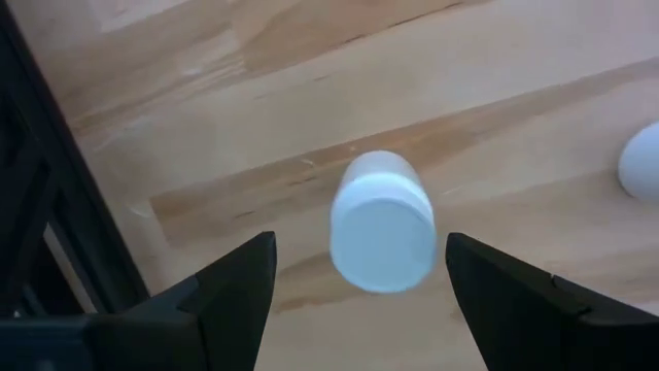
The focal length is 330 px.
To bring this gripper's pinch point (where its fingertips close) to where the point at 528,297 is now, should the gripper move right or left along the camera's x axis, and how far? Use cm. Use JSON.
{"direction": "right", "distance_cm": 3.0}

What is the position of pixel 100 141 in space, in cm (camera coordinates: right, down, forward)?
(-15.1, -3.1, 21.5)

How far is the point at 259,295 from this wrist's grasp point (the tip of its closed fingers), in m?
0.038

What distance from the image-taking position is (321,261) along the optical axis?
235 millimetres

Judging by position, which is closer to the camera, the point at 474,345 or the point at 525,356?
the point at 525,356

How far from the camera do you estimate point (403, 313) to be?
0.245m

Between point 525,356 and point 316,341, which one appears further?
point 316,341

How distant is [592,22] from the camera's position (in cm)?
16.3

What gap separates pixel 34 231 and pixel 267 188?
0.127 meters

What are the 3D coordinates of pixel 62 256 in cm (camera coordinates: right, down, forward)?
(-18.9, 4.7, 23.1)

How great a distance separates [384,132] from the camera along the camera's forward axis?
0.196 meters

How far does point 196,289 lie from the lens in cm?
6.7

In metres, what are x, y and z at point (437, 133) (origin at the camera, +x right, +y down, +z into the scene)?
(0.061, -0.032, 0.193)

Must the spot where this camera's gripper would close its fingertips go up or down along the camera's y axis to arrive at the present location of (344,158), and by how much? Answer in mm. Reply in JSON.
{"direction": "up", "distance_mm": 38}

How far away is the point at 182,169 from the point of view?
219 millimetres

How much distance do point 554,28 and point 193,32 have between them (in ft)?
0.628

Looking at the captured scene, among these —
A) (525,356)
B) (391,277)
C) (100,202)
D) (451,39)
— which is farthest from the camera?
(100,202)

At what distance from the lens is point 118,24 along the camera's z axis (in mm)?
188

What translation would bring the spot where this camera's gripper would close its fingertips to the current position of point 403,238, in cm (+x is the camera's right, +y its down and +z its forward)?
(1.4, -0.2, 0.3)

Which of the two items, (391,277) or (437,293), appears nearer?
(391,277)

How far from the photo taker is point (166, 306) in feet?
0.199

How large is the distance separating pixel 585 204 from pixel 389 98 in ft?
0.441

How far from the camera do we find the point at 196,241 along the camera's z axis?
0.240 metres

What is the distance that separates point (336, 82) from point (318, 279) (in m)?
0.137

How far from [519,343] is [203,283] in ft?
0.227

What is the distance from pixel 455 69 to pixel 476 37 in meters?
0.018

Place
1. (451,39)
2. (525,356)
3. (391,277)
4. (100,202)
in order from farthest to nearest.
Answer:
1. (100,202)
2. (451,39)
3. (391,277)
4. (525,356)
